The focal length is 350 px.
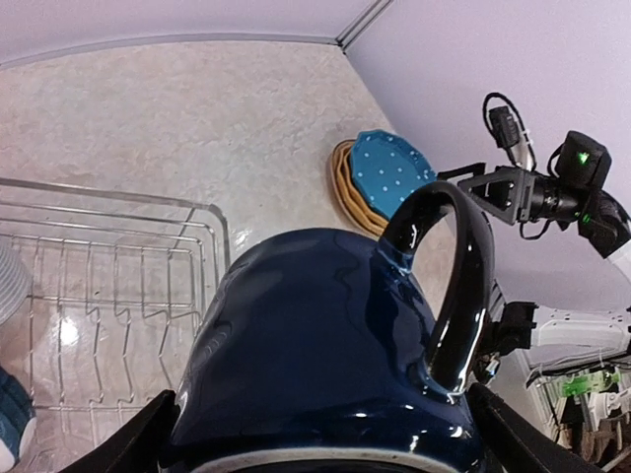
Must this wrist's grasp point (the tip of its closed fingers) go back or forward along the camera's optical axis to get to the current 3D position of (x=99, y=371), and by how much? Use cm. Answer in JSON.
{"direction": "forward", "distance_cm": 20.0}

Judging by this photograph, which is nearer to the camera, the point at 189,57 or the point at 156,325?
the point at 156,325

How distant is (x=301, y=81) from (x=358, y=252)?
2.036 ft

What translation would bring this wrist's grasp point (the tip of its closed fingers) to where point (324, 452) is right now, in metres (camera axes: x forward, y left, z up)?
(-0.038, 0.000, 0.011)

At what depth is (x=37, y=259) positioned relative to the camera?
292 millimetres

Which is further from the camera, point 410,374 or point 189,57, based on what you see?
point 189,57

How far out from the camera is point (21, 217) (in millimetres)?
291

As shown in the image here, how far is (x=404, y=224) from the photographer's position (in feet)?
0.360

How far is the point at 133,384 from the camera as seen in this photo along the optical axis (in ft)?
1.017

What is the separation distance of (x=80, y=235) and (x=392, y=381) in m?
0.387

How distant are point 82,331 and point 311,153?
0.440m

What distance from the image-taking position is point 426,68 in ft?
2.374

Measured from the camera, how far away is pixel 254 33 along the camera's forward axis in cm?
62.9

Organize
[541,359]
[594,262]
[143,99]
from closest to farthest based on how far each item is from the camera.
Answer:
[143,99], [594,262], [541,359]

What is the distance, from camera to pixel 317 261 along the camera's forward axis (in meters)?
0.100

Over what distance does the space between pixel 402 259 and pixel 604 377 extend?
111.4 centimetres

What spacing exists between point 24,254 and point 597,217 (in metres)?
0.689

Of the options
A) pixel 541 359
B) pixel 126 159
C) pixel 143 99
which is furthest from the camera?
pixel 541 359

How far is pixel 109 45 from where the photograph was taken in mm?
424

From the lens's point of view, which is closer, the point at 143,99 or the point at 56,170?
the point at 56,170

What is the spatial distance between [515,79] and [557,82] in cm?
9.4

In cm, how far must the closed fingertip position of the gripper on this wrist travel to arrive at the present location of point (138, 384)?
30.8

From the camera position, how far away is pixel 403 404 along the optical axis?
0.199 feet

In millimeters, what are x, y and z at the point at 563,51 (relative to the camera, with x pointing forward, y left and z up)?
(501, -489, 368)

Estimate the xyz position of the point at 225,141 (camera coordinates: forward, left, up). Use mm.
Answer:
(489, 135, 141)

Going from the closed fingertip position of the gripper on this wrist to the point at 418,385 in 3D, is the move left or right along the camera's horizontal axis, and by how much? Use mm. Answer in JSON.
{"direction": "right", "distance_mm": 20}

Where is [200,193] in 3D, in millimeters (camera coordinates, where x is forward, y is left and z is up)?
(438, 152, 57)
